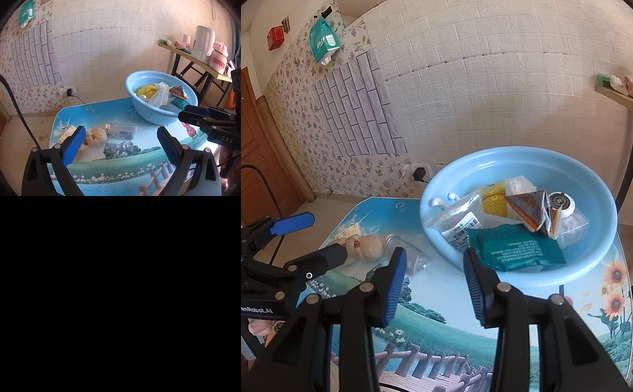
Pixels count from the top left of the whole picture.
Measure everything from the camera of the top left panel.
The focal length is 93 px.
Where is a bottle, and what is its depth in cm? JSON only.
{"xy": [122, 131], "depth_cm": 22.5}
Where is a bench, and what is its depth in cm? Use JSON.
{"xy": [128, 162], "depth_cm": 18.5}
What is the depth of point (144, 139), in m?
0.23
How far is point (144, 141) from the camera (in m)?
0.23
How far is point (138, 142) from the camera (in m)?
0.23
